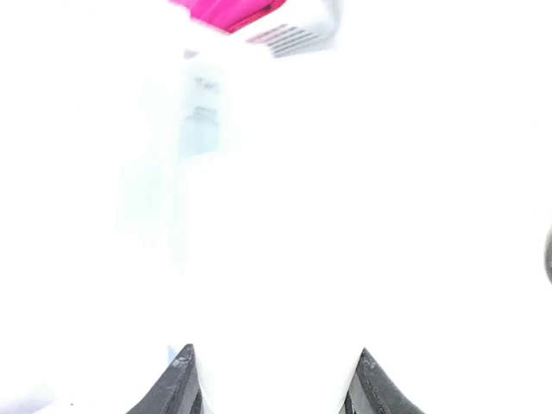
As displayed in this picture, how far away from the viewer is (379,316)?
253 millimetres

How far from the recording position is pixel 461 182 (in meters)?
0.206

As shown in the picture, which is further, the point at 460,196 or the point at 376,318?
the point at 376,318

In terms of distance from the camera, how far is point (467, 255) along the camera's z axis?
20.2cm

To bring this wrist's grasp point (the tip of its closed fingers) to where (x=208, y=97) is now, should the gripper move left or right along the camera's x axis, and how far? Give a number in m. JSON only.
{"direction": "left", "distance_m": 0.038}

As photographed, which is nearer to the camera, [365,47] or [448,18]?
[448,18]

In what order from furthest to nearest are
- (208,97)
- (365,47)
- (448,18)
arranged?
(365,47), (448,18), (208,97)

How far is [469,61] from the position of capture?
0.192 meters

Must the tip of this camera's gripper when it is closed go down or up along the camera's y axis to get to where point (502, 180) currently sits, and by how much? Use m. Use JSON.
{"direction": "up", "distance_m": 0.072}

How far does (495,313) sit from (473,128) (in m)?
0.152

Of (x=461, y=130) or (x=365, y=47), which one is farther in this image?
(x=365, y=47)

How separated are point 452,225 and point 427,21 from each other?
190mm

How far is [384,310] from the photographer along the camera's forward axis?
25.0 cm

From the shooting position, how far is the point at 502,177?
18.1 cm

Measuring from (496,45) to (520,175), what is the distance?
112mm

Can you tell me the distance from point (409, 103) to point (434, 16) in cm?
9.4

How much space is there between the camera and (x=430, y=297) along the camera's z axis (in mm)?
221

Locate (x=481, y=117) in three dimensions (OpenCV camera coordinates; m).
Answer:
(0.172, -0.073, 0.190)

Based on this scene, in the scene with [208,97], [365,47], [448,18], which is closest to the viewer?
[208,97]

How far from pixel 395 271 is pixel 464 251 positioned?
0.214 ft

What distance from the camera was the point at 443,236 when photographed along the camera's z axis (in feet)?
0.708

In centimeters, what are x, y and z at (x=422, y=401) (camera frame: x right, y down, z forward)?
(14.5, 18.4, 21.5)

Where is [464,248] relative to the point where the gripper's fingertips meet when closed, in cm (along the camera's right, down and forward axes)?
(15.7, -1.8, 10.9)

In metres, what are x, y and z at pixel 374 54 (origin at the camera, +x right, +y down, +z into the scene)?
(0.103, -0.151, 0.254)

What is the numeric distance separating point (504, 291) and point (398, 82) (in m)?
0.203

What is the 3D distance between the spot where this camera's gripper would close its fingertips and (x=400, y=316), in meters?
0.193

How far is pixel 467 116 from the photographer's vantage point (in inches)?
7.83
